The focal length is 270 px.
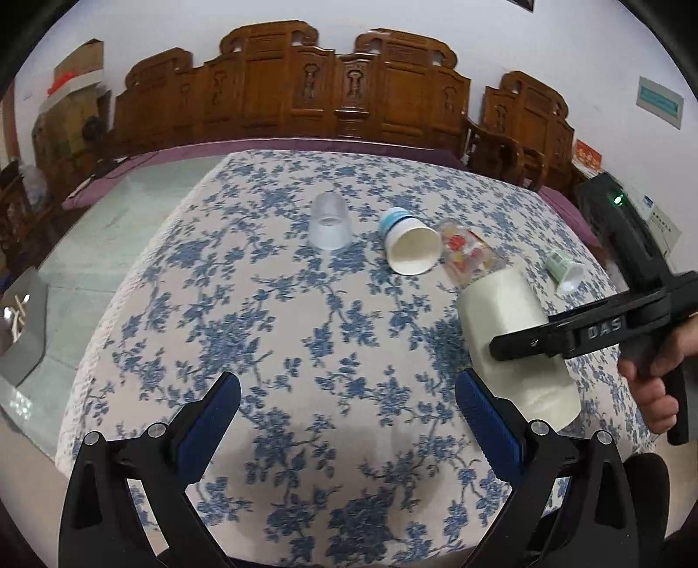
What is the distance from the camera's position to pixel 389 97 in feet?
3.466

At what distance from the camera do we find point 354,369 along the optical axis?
24.8 cm

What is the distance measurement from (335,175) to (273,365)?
449mm

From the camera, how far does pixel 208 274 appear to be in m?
0.309

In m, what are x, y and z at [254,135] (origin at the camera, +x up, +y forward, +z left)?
(0.840, 1.148, 0.492)

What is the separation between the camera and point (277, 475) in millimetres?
173

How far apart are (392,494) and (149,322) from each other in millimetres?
309

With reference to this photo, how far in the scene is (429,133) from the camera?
1153mm

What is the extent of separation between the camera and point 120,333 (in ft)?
0.765

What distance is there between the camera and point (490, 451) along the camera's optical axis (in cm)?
7.6

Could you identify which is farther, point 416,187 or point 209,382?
point 416,187

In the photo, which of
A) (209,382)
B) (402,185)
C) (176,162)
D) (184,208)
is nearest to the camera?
(209,382)

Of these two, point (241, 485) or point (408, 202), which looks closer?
point (241, 485)

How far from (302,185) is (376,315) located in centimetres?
34.3

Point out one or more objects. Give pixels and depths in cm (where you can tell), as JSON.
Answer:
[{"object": "white paper cup", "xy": [410, 246], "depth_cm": 32.2}, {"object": "blue-flowered tablecloth", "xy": [261, 328], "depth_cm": 26.7}, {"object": "frosted plastic cup", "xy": [330, 220], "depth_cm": 34.2}, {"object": "small green cup", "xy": [565, 271], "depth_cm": 34.1}, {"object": "printed glass", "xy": [469, 258]}]

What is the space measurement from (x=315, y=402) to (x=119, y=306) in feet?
0.941

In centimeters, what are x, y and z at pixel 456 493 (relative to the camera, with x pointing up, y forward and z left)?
(-16.6, 16.9, -9.1)

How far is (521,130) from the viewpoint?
1.086 m
